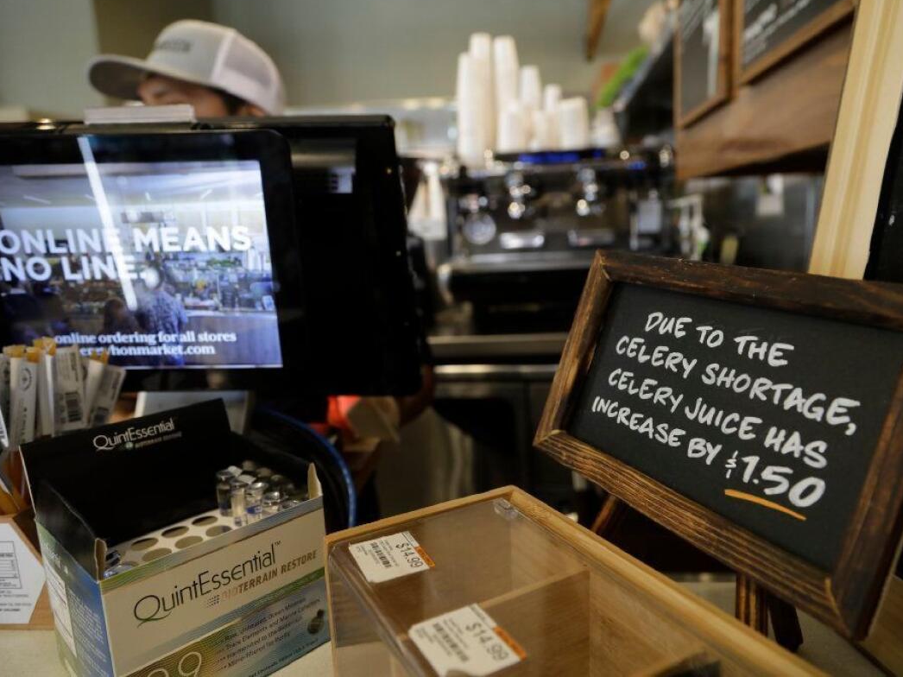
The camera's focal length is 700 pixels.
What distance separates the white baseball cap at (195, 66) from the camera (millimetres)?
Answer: 963
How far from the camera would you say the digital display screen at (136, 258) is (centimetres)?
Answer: 45.7
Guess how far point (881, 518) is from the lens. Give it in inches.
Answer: 9.8
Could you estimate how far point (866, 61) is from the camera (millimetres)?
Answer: 363
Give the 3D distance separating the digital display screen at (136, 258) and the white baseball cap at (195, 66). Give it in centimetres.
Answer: 62.0
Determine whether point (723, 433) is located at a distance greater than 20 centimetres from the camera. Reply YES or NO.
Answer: YES
